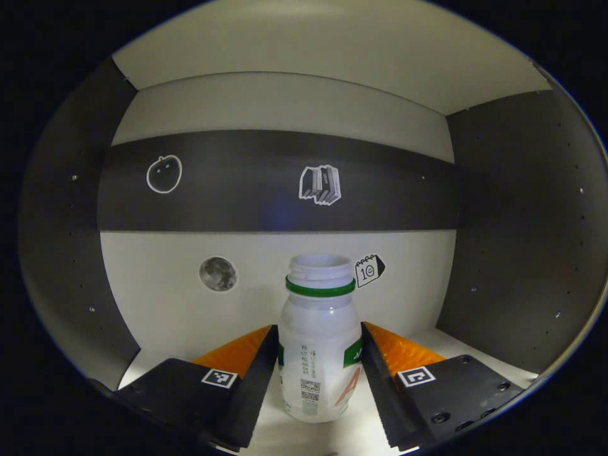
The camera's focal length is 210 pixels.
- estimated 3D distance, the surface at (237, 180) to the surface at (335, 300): 150 mm
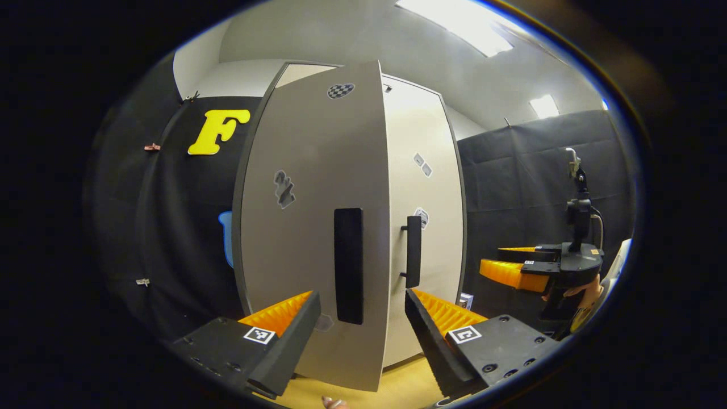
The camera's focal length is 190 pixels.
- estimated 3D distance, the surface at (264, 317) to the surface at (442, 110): 650 mm
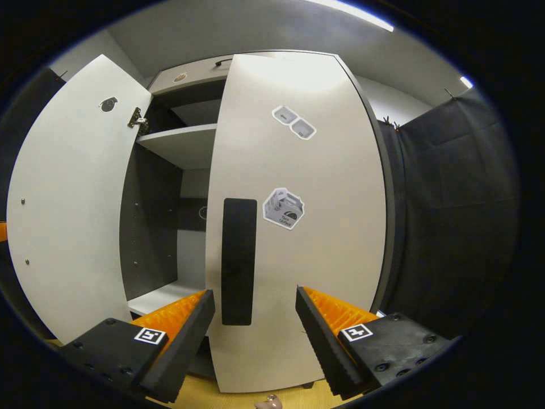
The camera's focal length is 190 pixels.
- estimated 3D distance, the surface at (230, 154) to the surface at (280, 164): 60 mm
